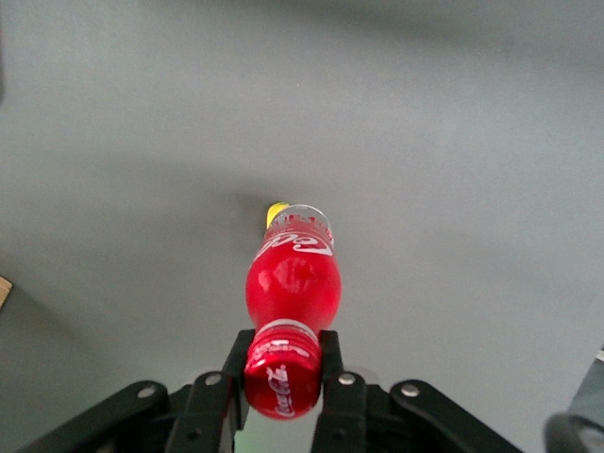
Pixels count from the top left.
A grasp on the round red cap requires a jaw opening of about 2.4 centimeters.
